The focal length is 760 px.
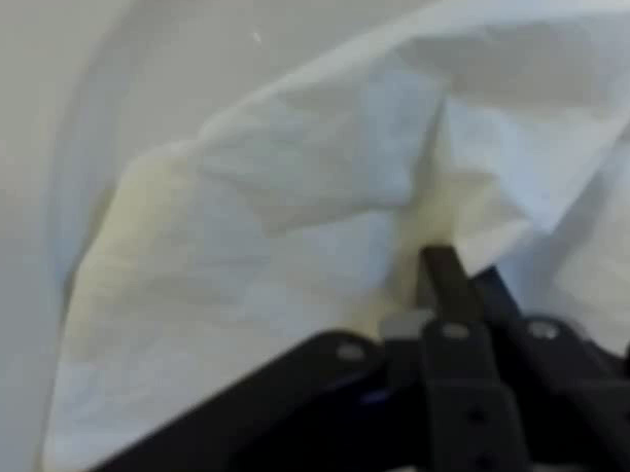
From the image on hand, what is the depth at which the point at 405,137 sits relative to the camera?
0.554 feet

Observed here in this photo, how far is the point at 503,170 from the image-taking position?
161 mm

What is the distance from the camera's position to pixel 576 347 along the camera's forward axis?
4.87 inches

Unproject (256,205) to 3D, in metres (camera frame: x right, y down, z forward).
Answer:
(-0.013, -0.007, 0.175)

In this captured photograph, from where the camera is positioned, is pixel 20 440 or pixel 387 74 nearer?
pixel 387 74

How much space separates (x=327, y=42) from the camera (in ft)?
0.564

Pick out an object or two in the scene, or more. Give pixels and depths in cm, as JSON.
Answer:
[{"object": "white tissue", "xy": [299, 192], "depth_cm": 17.4}]

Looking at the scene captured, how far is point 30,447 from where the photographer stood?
18.7cm

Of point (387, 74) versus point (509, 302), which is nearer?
point (509, 302)

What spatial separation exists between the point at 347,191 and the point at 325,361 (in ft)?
0.209

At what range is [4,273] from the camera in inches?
7.10

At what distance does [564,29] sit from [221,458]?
114 mm

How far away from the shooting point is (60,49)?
17.1cm

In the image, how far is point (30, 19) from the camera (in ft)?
0.554

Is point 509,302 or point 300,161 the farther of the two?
point 300,161

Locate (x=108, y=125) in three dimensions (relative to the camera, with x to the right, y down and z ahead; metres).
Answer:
(-0.049, -0.026, 0.179)

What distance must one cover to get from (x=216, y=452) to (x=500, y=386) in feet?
0.130
